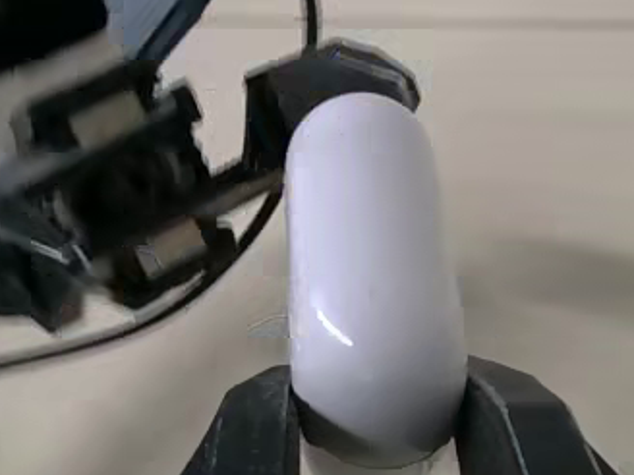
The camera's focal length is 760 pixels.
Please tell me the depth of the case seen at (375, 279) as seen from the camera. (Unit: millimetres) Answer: 88
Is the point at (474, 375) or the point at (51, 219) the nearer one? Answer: point at (474, 375)
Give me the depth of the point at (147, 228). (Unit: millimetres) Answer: 203
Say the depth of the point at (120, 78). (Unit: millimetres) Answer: 210
